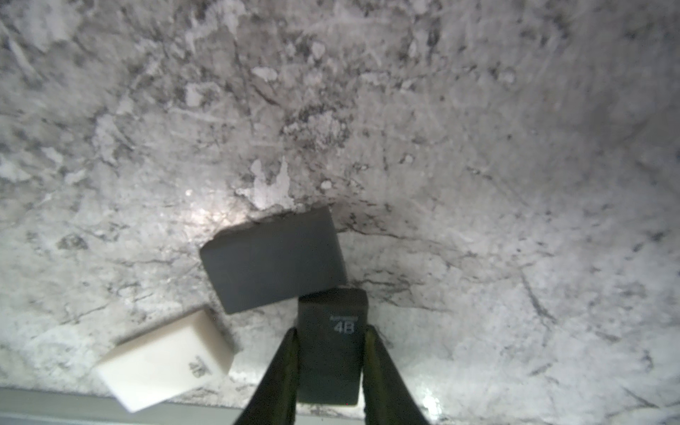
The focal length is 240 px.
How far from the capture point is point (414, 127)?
0.250ft

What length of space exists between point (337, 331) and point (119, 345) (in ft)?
0.304

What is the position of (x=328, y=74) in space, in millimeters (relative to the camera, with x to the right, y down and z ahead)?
(-1, -37, 72)

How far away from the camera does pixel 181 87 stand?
0.239ft

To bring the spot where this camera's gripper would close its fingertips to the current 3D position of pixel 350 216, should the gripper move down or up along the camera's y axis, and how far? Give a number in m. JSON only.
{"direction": "up", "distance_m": 0.047}

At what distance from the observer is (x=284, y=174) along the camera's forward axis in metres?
0.080

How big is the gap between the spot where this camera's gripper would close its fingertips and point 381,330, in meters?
0.020

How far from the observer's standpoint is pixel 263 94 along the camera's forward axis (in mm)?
73

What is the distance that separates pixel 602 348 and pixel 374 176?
0.396 ft

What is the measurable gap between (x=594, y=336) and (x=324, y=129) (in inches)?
5.31

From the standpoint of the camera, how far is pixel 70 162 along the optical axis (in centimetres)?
7.9

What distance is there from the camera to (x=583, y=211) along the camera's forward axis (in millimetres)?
84

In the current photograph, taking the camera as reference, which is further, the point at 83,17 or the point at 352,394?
the point at 352,394

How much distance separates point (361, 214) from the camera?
84 mm

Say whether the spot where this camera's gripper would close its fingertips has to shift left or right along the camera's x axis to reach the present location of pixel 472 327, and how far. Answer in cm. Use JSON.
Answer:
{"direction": "right", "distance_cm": 5.7}

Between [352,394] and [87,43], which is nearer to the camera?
[87,43]

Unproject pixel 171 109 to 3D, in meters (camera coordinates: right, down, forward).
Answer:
(-0.050, -0.028, 0.074)

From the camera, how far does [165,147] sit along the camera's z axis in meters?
0.078

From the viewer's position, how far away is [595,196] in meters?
0.083

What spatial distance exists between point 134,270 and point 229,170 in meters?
0.053

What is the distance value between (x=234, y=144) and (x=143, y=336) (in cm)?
8.1

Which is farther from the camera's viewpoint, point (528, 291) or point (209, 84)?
point (528, 291)

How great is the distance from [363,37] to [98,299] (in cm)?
13.1

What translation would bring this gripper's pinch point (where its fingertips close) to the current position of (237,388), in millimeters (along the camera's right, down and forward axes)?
(-42, 24, 10)

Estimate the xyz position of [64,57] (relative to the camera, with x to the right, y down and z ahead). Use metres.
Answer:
(-0.079, -0.041, 0.071)
